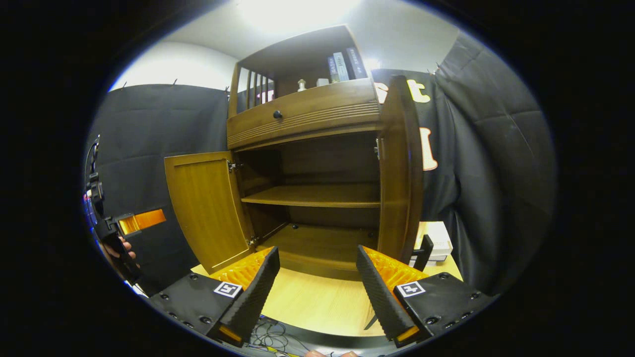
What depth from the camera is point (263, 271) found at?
0.328ft

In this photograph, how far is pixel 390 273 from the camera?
0.295 feet

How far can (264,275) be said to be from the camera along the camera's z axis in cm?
10.0

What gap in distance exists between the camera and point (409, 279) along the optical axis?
0.075 metres

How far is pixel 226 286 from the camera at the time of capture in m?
0.061

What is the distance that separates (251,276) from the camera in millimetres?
91

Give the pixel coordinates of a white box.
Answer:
[436,240]

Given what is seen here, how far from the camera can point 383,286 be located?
0.073m
